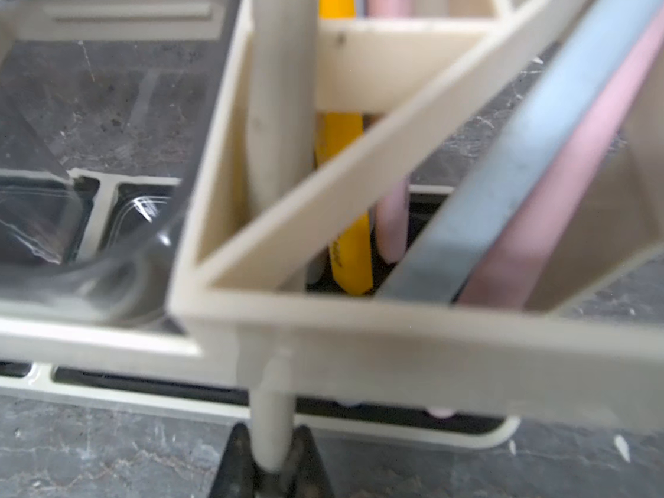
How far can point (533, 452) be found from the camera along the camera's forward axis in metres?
0.137

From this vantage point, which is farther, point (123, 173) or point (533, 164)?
point (123, 173)

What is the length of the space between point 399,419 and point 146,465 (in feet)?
0.273

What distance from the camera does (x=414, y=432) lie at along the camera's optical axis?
0.447 ft

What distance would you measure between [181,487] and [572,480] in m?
0.119

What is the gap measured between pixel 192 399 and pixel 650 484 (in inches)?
5.51

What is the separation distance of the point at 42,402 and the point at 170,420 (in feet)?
0.158

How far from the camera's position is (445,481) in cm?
13.2

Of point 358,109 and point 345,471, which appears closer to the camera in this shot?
point 358,109

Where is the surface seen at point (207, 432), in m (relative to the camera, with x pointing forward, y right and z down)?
(0.133, -0.042, 0.056)

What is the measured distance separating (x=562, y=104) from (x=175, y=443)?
0.447ft

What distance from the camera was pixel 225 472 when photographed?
7.1 cm

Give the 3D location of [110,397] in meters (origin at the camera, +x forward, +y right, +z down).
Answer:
(0.133, -0.078, 0.048)

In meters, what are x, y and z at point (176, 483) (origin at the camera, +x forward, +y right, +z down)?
(0.127, -0.050, 0.069)

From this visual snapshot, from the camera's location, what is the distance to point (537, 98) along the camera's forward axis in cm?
6.7

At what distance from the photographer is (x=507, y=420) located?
0.457 ft

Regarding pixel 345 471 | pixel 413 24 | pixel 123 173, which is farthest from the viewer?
pixel 123 173

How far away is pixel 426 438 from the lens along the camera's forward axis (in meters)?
0.136

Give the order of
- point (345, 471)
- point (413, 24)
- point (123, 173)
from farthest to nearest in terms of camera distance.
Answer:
point (123, 173)
point (345, 471)
point (413, 24)

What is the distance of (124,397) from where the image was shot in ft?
0.438

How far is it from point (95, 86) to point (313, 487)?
20.5cm

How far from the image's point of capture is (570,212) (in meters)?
0.076
